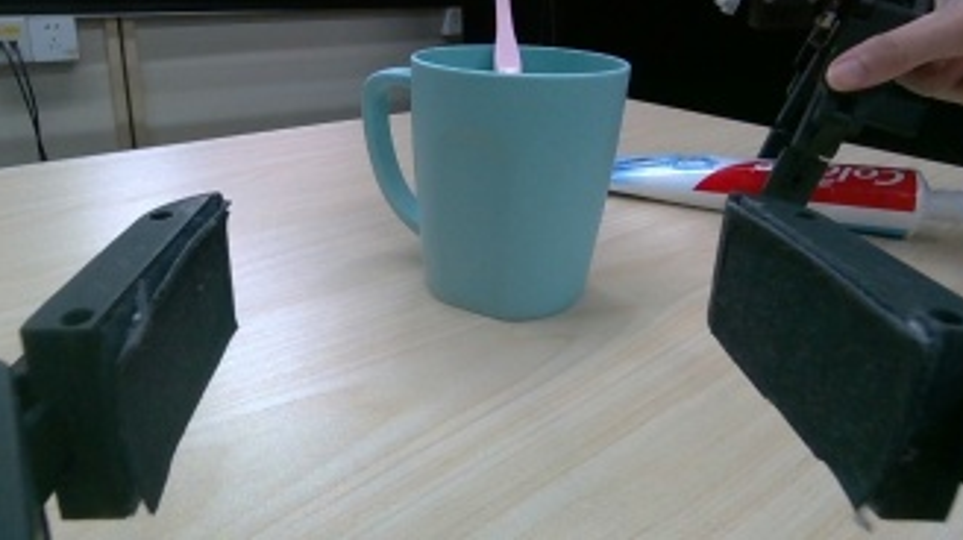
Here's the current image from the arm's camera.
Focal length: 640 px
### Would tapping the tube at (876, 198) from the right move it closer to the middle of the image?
yes

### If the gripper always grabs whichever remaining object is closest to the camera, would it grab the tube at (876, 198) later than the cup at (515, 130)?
yes

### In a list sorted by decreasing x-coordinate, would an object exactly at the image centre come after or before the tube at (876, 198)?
after

